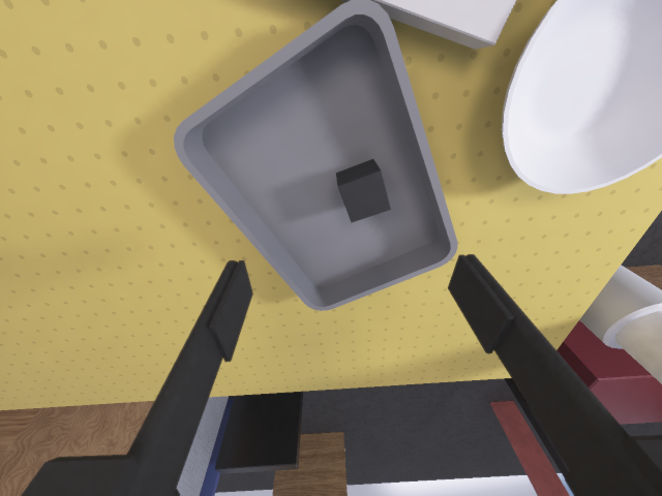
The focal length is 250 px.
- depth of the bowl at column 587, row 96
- roughly 7.1in
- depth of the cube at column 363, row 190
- roughly 7.2in
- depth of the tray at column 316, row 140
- roughly 7.6in
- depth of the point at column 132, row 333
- roughly 12.6in
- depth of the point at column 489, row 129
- roughly 7.6in
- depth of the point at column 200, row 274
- roughly 10.6in
